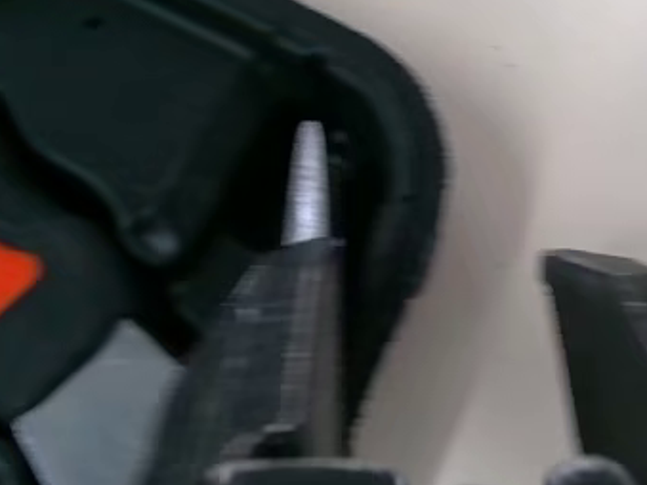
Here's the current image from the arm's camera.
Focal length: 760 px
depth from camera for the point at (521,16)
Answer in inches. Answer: 5.4 inches
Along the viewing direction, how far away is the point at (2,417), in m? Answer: 0.114 metres
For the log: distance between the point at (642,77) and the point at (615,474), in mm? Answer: 91 millimetres
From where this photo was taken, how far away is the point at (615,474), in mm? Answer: 60 millimetres
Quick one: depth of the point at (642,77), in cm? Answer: 12.9 centimetres
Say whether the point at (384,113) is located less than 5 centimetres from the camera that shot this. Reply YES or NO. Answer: NO
